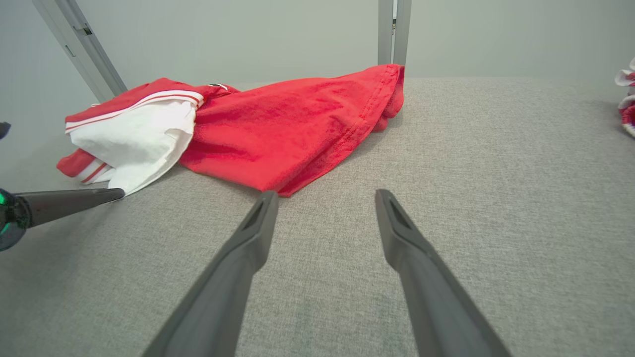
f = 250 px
* **larger camera distance the spot at pixel x=326, y=41 or the spot at pixel x=263, y=280:** the spot at pixel x=326, y=41
* **the spot at pixel x=517, y=210 distance to camera:** 17 cm
* **the spot at pixel x=177, y=179 distance to camera:** 25 cm
* **distance the spot at pixel x=517, y=210 to the spot at pixel x=177, y=179:** 30 cm
* **nearest to cam (the spot at pixel x=432, y=188|the spot at pixel x=196, y=65):** the spot at pixel x=432, y=188
* **estimated 3D distance, the spot at pixel x=271, y=333 to the spot at pixel x=196, y=65:** 89 cm
* **the spot at pixel x=271, y=333 depth estimate:** 15 cm
